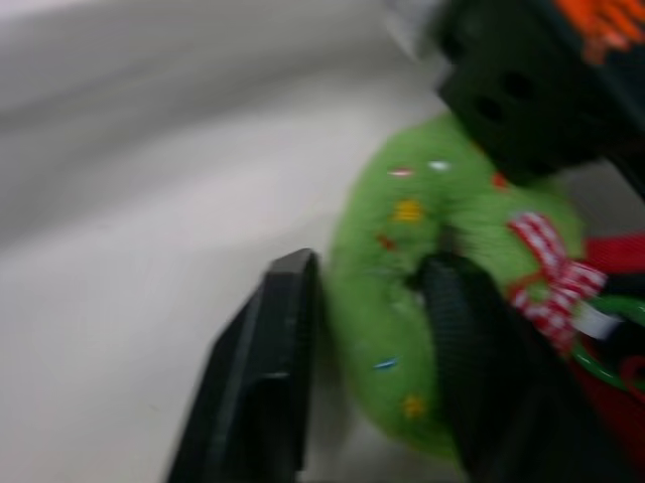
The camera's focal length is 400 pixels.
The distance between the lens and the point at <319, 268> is 10 centimetres.
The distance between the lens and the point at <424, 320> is 9 centimetres.
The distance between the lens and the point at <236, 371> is 6 centimetres.
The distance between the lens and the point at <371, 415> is 8 centimetres.
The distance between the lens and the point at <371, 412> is 8 centimetres.
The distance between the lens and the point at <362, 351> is 9 centimetres.
